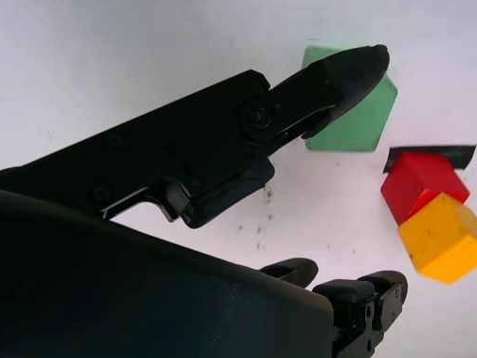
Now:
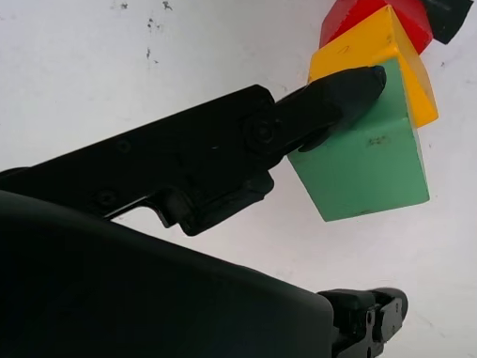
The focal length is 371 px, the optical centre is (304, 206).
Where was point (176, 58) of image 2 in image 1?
[277, 238]
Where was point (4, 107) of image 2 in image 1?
hidden
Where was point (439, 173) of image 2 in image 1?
out of view
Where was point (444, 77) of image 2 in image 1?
[468, 185]
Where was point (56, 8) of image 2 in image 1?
[191, 241]
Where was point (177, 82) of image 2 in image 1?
[279, 249]
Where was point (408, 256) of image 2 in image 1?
[469, 287]
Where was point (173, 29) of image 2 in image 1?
[274, 224]
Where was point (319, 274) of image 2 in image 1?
[402, 323]
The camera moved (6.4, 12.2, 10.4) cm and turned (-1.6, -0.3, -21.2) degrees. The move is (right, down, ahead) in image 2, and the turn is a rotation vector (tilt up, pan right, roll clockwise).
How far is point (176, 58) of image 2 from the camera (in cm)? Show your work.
In image 1: (277, 238)
Lens distortion: small
Without the rotation = (277, 238) rotated by (1.6, 0.3, 21.2) degrees = (271, 216)
Shift in y = 216 - 58 = 158 px
Pixels from centre = 216 - 206 = 10 px
Depth = (focal length * move down - pixels from centre * move ahead) / shift = (371 * 12.2 - 10 * 10.4) / 158 = (4526.2 - 104) / 158 = 4422.2 / 158 = 28.0 cm
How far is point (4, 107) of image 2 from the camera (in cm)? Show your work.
In image 1: hidden, so can't triangulate
Depth by eye ~ 33.3 cm
